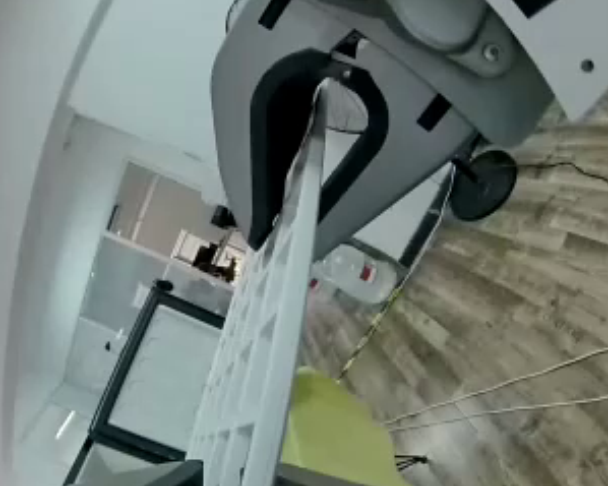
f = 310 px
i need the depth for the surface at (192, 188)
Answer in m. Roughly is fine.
3.5 metres
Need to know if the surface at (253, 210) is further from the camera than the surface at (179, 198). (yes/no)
no
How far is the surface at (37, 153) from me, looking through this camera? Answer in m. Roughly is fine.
1.4 metres
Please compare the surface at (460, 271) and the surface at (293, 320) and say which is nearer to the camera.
the surface at (293, 320)
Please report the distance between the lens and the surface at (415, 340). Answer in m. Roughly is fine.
1.5 metres
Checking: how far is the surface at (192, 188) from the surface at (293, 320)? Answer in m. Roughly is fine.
3.7 metres
